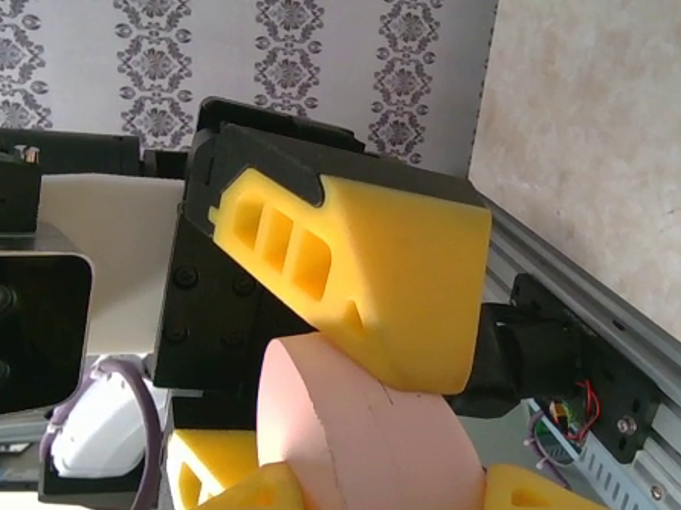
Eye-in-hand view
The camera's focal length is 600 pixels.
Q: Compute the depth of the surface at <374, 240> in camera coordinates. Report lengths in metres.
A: 0.101 m
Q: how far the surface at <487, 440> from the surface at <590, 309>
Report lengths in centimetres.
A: 25.0 cm
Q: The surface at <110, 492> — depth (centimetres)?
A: 43.8 cm
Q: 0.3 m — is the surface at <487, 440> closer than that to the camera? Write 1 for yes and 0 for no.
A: 0
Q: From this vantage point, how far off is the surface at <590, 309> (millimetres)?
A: 475 mm
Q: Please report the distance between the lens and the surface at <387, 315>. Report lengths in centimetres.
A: 9.6 cm
